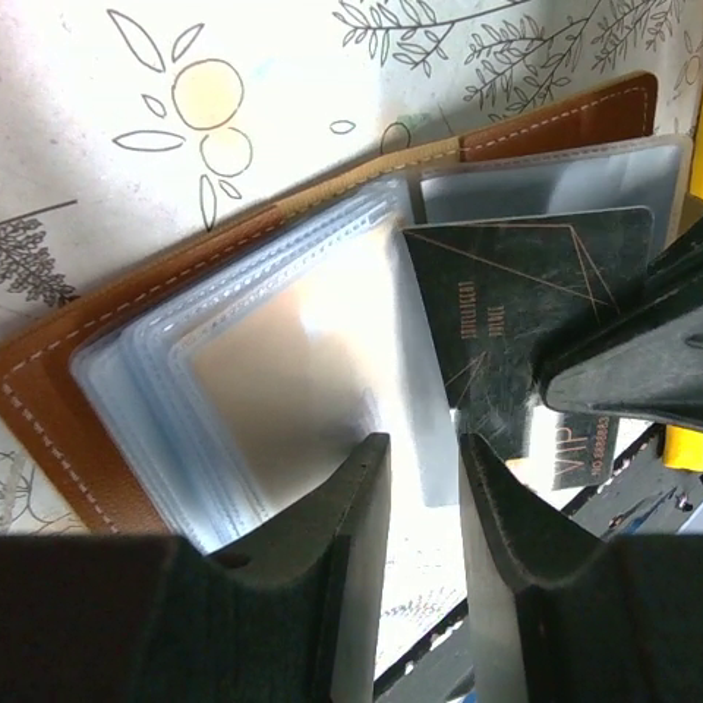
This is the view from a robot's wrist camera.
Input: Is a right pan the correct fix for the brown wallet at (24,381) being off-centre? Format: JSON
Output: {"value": "no"}
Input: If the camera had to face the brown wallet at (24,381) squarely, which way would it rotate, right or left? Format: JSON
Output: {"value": "left"}
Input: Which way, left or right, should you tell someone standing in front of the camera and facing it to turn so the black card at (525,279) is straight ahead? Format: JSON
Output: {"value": "left"}
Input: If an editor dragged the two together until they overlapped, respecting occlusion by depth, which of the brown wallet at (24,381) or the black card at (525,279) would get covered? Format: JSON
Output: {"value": "the black card"}
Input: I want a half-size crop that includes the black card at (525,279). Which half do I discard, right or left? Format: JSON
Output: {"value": "left"}
